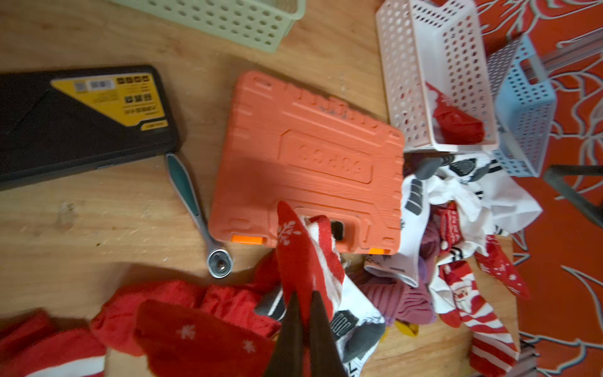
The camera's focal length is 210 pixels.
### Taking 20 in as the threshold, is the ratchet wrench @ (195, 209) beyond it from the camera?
No.

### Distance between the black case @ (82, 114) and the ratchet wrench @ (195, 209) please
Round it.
5 in.

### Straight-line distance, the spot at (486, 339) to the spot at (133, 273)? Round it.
24 in.

